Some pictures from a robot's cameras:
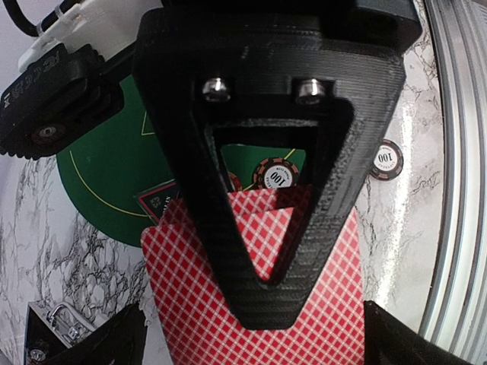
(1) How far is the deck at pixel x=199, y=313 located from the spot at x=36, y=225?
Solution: Approx. 421 mm
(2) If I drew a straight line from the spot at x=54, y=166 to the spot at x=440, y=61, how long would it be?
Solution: Approx. 575 mm
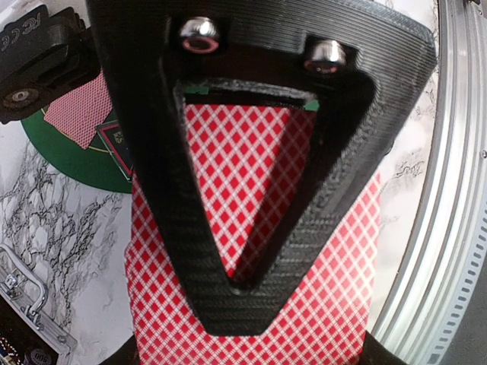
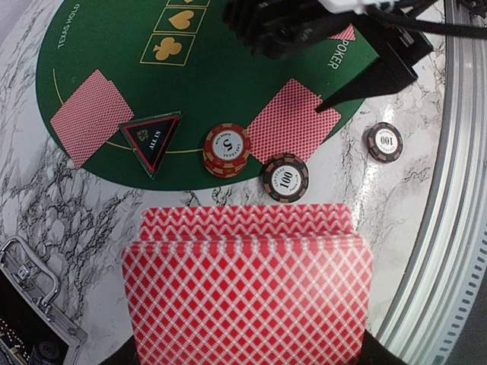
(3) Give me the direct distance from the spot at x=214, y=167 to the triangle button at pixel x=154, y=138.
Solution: Approx. 69 mm
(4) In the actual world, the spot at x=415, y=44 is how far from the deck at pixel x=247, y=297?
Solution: Approx. 142 mm
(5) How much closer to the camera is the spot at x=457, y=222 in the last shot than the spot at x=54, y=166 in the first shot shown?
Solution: 107 mm
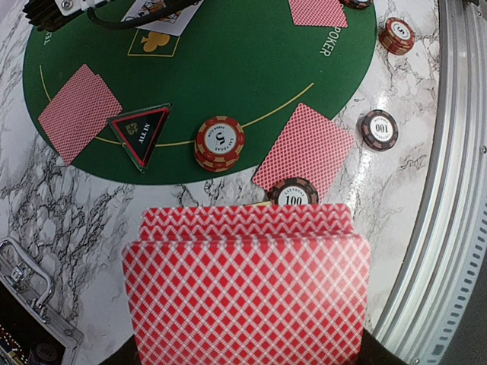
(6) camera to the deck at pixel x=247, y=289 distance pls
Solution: Approx. 57 mm
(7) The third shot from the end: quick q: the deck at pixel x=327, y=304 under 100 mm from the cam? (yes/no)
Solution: Yes
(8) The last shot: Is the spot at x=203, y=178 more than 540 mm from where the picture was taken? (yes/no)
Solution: No
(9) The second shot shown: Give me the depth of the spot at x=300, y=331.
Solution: Approx. 58 mm
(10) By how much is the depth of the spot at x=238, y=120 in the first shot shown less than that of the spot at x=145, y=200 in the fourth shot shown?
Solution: 158 mm
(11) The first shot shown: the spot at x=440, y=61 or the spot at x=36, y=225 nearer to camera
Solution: The spot at x=440, y=61
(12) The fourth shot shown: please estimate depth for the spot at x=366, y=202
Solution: Approx. 226 mm
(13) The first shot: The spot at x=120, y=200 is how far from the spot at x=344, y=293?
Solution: Approx. 283 mm
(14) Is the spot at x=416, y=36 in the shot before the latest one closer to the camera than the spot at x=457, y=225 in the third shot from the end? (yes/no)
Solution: Yes
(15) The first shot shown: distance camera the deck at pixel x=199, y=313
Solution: Approx. 70 mm
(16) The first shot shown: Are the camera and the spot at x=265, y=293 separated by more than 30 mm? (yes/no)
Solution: Yes
